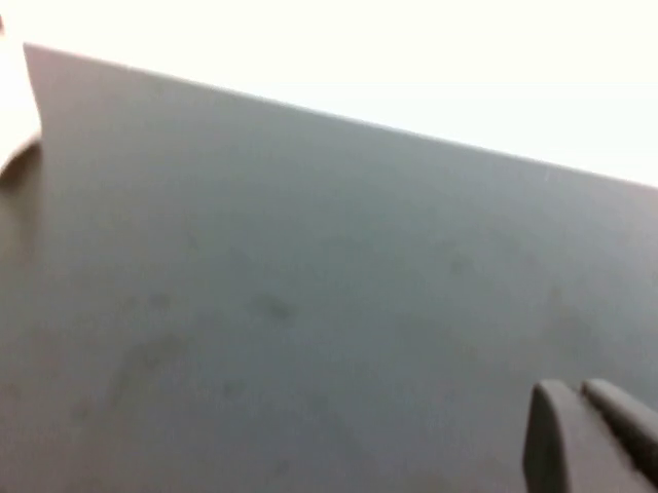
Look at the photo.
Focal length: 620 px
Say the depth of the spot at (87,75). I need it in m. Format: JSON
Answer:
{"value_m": 0.515}
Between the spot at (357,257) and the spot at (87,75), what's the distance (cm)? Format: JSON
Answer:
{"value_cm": 28.2}
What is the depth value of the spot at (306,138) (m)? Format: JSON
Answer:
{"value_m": 0.524}
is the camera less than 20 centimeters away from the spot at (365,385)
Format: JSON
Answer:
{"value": false}
